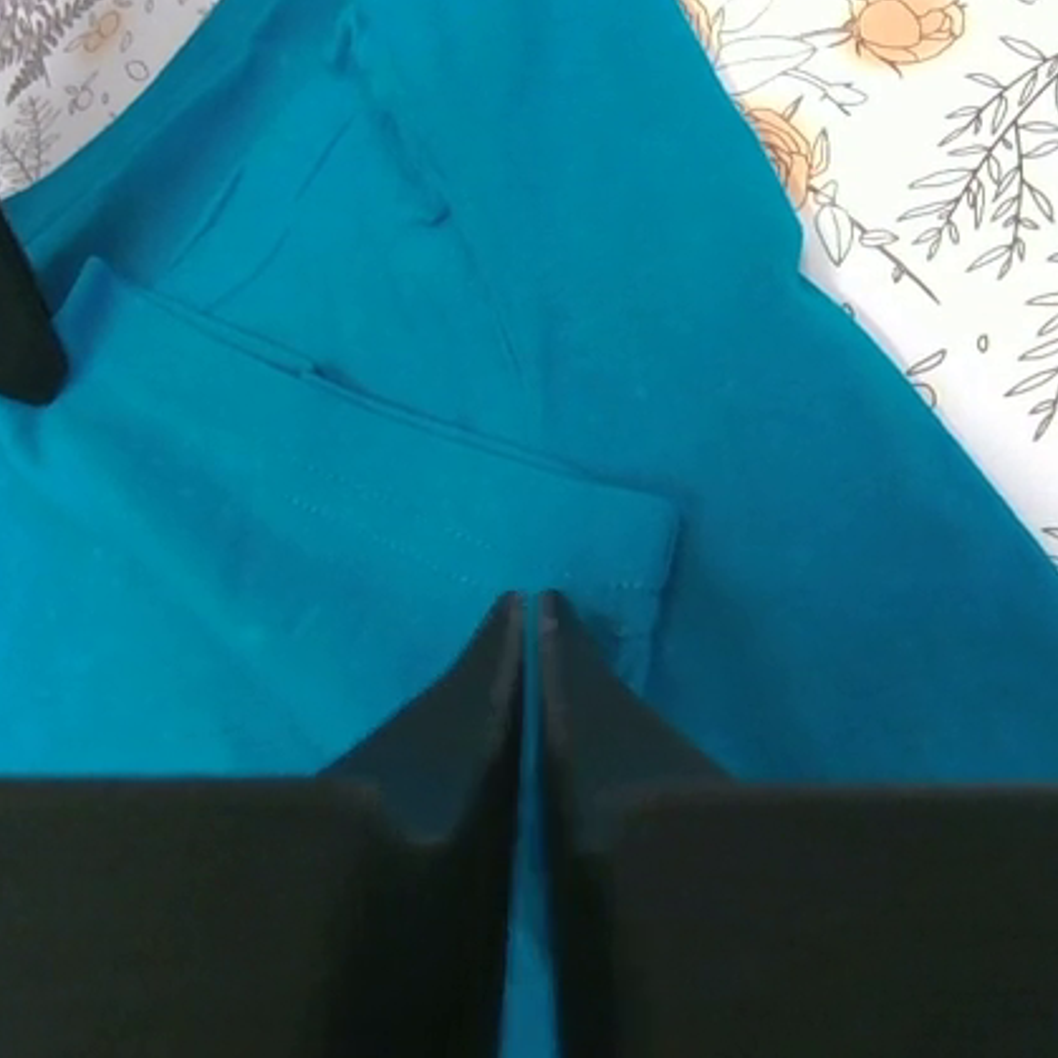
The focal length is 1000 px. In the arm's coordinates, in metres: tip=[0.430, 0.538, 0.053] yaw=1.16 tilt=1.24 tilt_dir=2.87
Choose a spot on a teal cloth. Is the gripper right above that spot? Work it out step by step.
Teal cloth: at (364, 503)
Spot straight below the gripper: (578, 638)
Offset right in the image ~ -0.043 m
Offset up in the image ~ 0.028 m
Image right, in the arm's axes = (cos(yaw), sin(yaw)) = (cos(1.16), sin(1.16)) = (0.399, 0.917)
Image up, in the arm's axes = (-sin(yaw), cos(yaw)) = (-0.917, 0.399)
Move = offset right * image right + offset up * image up = -0.043 * (0.399, 0.917) + 0.028 * (-0.917, 0.399) = (-0.043, -0.028) m
New position = tip + move = (0.430, 0.538) + (-0.043, -0.028) = (0.387, 0.510) m
Length of the move = sqrt((-0.043)**2 + (-0.028)**2) = 0.051 m
Lined up (within 0.02 m)? 0.051 >= 0.02, so no
